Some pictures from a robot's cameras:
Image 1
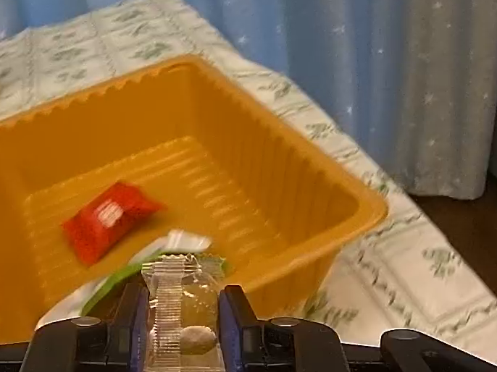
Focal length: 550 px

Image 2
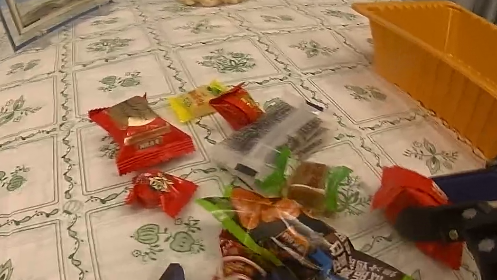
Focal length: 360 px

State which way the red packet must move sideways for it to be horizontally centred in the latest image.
right
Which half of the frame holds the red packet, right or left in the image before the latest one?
left
